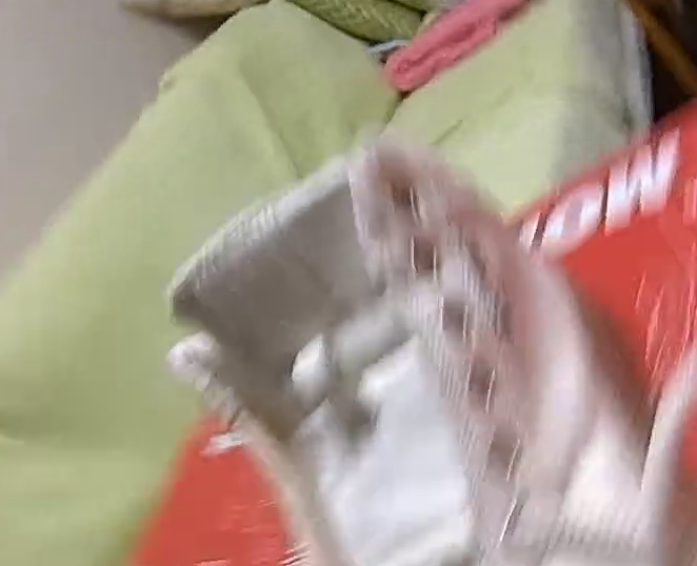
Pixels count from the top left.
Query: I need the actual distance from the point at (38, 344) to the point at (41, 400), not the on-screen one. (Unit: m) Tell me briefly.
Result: roughly 0.089 m
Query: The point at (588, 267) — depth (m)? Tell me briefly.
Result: Close to 0.344 m.
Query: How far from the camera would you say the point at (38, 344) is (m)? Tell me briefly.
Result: Estimated at 1.128 m.
